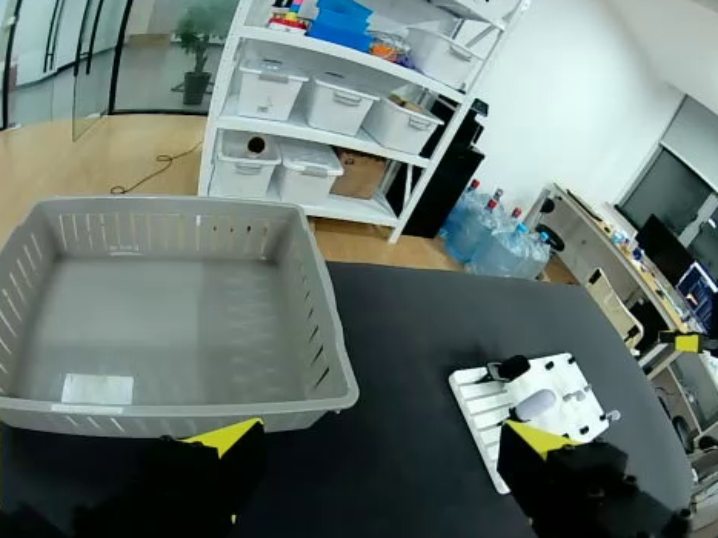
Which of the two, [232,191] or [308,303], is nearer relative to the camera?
[308,303]

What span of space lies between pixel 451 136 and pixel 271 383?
1594 mm

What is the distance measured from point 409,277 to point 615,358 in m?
0.55

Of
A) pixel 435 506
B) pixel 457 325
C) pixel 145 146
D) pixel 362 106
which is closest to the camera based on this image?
pixel 435 506

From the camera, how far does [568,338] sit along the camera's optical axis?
519 mm

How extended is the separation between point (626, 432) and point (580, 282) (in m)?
2.71

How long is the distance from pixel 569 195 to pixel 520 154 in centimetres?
57.2

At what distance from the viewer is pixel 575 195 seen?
2.35 metres

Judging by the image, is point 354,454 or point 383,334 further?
point 383,334

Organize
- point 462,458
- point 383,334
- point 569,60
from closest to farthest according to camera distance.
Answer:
point 462,458 < point 383,334 < point 569,60

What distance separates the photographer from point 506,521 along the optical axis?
0.740 feet

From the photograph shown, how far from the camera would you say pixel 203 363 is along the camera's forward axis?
0.873ft

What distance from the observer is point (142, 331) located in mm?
262

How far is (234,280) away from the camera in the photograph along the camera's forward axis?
35.5 centimetres

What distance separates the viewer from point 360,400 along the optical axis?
29.4 centimetres

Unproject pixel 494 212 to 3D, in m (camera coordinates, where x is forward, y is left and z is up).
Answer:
(1.962, -0.870, 0.383)

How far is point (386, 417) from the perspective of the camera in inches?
11.37

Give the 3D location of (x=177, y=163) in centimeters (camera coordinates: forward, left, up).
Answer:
(190.1, 124.7, 75.3)

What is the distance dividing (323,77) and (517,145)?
60.43 inches

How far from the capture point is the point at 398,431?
0.28 metres

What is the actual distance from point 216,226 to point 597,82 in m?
2.88

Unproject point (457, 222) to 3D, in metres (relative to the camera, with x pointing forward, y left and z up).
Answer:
(2.063, -0.644, 0.320)

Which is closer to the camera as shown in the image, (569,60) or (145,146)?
(569,60)
